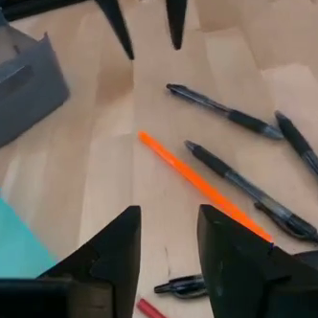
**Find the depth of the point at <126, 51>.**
24.7 cm

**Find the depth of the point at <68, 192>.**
29.4 cm

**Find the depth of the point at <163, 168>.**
28.7 cm

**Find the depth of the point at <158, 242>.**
24.2 cm

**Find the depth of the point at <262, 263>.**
6.5 cm

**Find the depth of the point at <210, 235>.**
8.9 cm

